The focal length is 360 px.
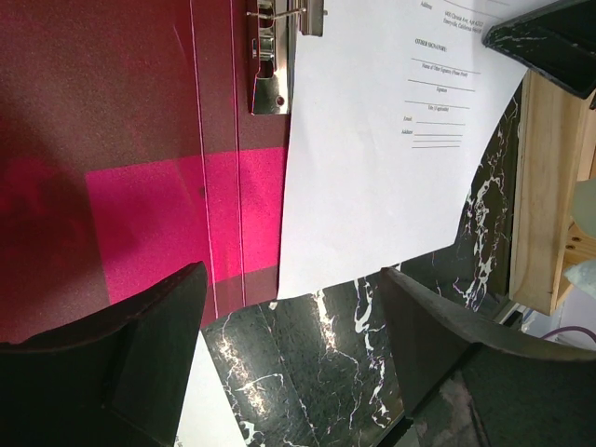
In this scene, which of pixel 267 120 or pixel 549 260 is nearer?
pixel 267 120

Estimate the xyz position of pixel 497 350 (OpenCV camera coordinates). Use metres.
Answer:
(0.036, 0.022, 0.065)

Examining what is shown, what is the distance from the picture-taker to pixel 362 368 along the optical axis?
12.81 inches

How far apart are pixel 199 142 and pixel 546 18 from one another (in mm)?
240

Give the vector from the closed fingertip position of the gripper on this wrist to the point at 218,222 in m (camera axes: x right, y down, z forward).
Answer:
(-0.040, -0.022, 0.039)

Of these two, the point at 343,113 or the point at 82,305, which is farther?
the point at 343,113

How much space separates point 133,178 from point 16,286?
0.062 metres

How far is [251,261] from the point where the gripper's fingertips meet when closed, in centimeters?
6.6

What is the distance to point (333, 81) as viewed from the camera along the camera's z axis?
0.203m

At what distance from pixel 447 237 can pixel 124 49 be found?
30.2 cm

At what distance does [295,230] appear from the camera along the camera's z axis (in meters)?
0.222

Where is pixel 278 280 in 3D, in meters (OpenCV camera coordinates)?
(-0.013, 0.034, 0.228)

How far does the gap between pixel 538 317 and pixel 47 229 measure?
2.358 ft

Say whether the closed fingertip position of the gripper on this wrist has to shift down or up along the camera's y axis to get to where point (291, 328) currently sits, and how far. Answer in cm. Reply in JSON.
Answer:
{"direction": "down", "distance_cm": 5.1}

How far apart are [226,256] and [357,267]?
0.112 m

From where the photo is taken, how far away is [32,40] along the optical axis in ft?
0.403

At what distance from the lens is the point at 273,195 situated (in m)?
0.204

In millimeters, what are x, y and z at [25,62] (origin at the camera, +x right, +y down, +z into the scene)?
(-94, -56, 123)

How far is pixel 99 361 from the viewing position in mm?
68

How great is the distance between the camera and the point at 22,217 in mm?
136

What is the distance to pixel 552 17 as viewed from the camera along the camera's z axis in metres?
0.234

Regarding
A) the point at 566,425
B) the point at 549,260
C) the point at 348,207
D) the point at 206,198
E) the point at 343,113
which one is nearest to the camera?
the point at 566,425

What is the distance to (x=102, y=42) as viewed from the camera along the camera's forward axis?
134mm

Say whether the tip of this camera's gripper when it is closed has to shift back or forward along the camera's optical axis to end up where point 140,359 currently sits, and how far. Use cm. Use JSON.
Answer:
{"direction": "back", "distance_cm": 6.3}

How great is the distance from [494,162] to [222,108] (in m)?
0.297

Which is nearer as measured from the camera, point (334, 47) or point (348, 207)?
point (334, 47)

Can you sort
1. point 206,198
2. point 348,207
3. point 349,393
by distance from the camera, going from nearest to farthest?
point 206,198, point 348,207, point 349,393
